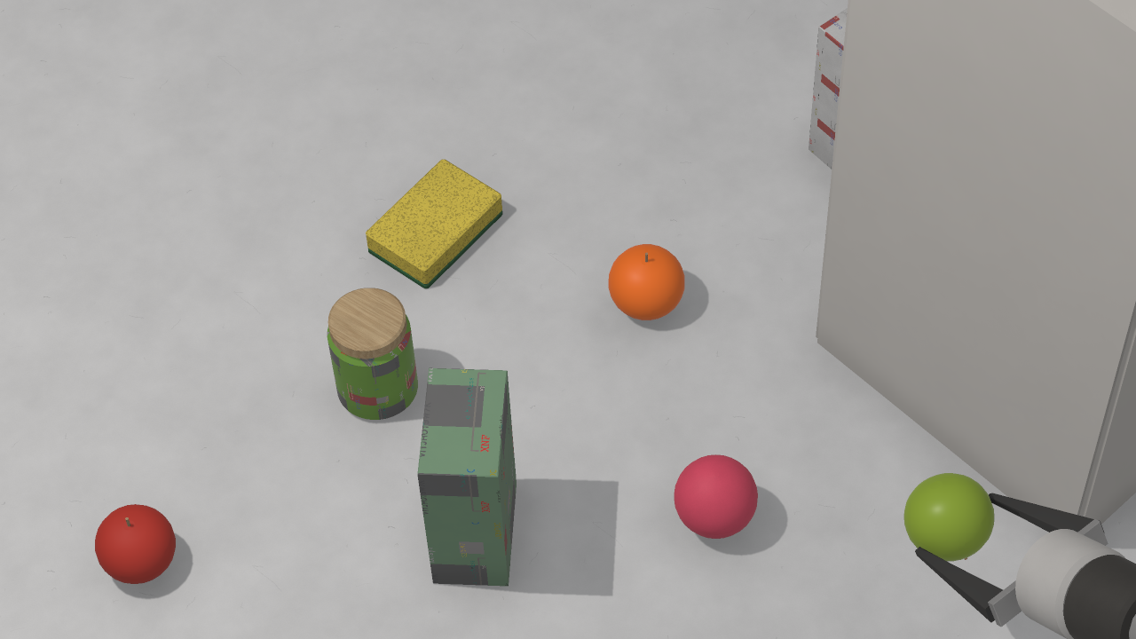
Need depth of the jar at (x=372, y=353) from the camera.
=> 1.98 meters
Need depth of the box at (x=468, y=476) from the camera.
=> 1.83 meters
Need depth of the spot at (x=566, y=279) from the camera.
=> 2.14 meters
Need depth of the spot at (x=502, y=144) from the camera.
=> 2.23 meters
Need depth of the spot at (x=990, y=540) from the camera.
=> 1.98 meters
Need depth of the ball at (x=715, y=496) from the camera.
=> 1.94 meters
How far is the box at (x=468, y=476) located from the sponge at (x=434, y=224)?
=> 0.37 meters
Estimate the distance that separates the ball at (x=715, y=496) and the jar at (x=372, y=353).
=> 0.30 meters
